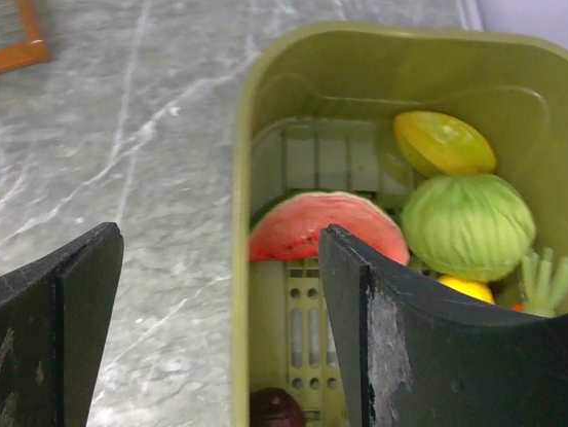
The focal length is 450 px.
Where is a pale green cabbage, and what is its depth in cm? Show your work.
Pixel: (465, 216)
Opposite edges: (466, 176), (470, 279)
Span in pixels = sqrt((470 - 466)^2 + (279 - 176)^2) = 103 px
True span ≈ 8.2 cm
Distance = focal length * true span / span in pixels = 450 * 8.2 / 103 = 35.8 cm
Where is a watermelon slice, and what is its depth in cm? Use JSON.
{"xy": [290, 221], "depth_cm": 38.2}
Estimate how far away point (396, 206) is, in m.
0.43
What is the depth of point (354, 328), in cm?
10.5
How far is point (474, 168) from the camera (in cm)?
40.0
